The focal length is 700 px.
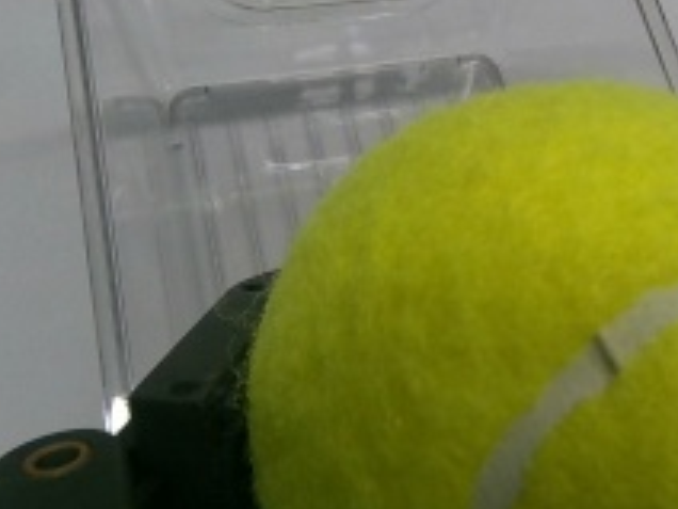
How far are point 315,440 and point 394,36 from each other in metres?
0.183

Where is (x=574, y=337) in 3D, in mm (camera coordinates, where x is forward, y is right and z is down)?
(38, 13, 5)

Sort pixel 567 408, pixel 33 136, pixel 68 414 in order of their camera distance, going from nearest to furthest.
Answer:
1. pixel 567 408
2. pixel 68 414
3. pixel 33 136

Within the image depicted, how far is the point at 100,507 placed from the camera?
6.6 centimetres

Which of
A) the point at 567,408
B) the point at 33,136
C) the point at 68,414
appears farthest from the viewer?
the point at 33,136

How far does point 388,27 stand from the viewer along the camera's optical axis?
214 mm

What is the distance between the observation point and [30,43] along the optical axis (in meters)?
0.215

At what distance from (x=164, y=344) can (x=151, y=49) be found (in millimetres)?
82

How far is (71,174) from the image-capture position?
7.83 inches

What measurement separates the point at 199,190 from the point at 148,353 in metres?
0.045

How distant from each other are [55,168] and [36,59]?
1.35 inches

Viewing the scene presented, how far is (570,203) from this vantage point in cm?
4.1

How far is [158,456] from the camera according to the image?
0.251ft

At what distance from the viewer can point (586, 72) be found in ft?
0.685

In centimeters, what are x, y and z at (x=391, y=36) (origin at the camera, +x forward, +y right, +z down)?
(21.3, 1.7, -6.5)

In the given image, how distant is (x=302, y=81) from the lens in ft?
0.675

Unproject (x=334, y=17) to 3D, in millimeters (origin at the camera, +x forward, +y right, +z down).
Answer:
(214, 0, -70)

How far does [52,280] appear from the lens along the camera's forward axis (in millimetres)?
189

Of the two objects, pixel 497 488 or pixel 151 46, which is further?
pixel 151 46

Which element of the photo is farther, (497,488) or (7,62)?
(7,62)

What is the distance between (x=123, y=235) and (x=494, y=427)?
166 mm

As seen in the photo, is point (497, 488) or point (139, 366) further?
point (139, 366)
